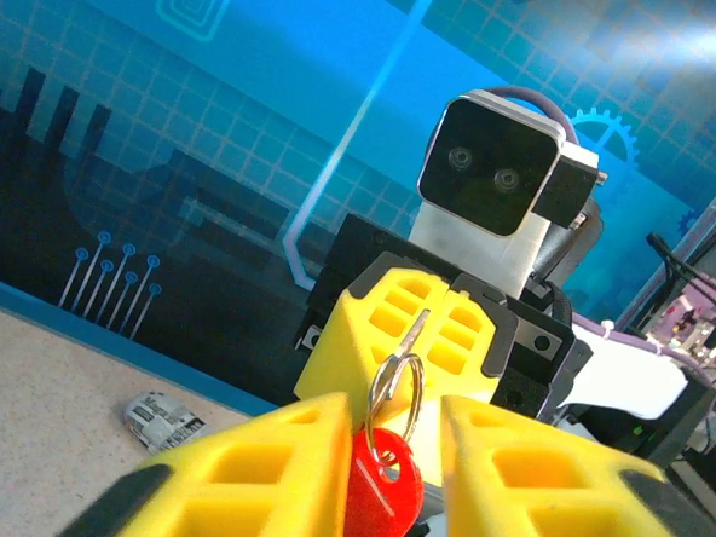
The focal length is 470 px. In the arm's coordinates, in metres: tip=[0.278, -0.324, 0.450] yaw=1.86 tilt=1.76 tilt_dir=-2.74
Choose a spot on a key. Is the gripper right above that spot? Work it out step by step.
Key: at (382, 506)
Spot straight below the gripper: (369, 454)
Error right in the picture ~ 0.007 m
Error up in the picture ~ -0.006 m
Picture right, in the arm's axes = (cos(yaw), sin(yaw)) = (cos(1.86), sin(1.86)) = (-0.285, 0.958)
Picture up, in the arm's axes = (-sin(yaw), cos(yaw)) = (-0.958, -0.285)
Move = error right * picture right + error up * picture up = 0.007 * (-0.285, 0.958) + (-0.006) * (-0.958, -0.285) = (0.004, 0.008) m
Goal = tip + move = (0.278, -0.324) + (0.004, 0.008) = (0.282, -0.316) m
Distance to move = sqrt(0.004**2 + 0.008**2) = 0.009 m
Lined up (within 0.02 m)? 0.009 < 0.02, so yes
